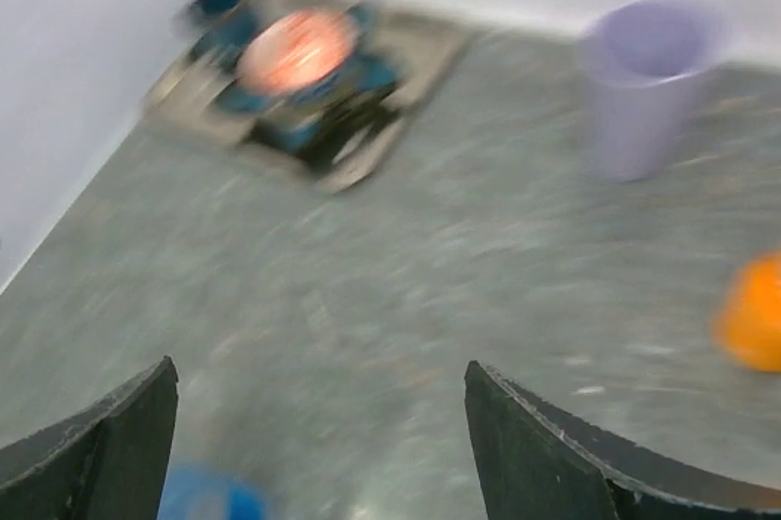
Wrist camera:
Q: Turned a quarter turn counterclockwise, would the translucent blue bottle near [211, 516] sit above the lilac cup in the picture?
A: No.
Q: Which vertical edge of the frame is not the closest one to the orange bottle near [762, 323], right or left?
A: Left.
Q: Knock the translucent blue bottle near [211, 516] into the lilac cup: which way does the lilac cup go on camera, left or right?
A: Right.
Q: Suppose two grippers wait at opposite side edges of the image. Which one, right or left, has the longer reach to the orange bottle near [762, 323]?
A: Left.
